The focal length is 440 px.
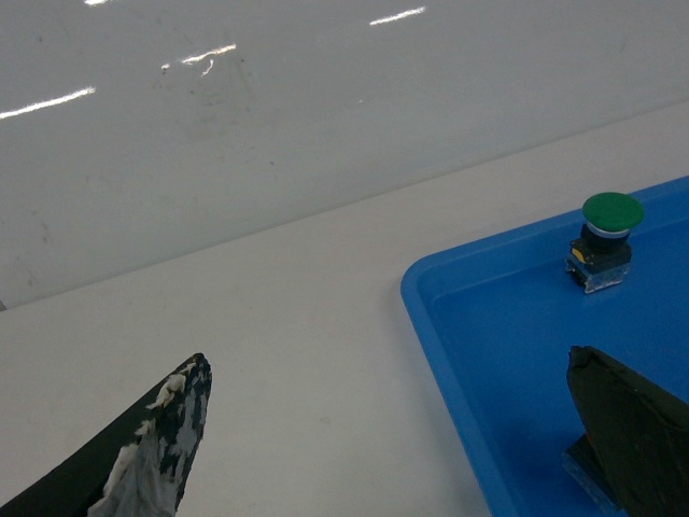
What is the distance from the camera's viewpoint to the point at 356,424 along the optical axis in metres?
0.317

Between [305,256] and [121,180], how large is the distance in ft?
0.716

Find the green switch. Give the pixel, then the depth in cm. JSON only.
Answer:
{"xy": [612, 212], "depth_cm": 30.5}

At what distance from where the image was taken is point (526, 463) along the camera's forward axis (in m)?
0.276

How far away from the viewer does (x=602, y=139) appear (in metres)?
0.491

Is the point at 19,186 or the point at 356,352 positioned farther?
the point at 19,186

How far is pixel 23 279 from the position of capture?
1.627 ft

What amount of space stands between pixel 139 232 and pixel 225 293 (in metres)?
0.146

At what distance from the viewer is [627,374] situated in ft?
0.282

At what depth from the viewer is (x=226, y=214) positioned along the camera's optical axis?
50.3 centimetres

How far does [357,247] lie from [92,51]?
0.316 meters

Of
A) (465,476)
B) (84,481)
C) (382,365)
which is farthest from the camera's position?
(382,365)

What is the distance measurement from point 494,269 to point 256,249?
9.89 inches

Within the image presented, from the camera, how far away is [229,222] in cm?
50.7

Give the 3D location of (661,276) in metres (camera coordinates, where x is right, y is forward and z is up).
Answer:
(0.246, 0.348, -0.004)

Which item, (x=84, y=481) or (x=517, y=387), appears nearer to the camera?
(x=84, y=481)

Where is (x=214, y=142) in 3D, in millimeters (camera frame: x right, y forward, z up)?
(-152, 466, 139)

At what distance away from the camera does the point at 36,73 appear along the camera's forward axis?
410 millimetres
